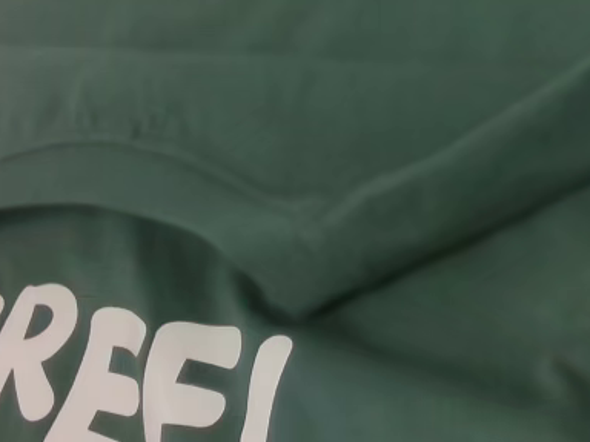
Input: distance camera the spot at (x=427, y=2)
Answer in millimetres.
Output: About 307 mm.
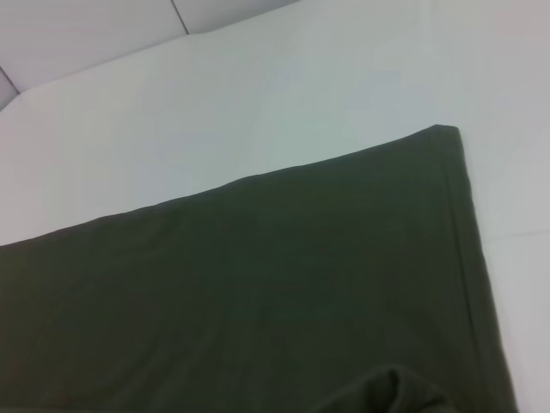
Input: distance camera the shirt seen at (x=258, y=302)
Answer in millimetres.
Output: About 342 mm.
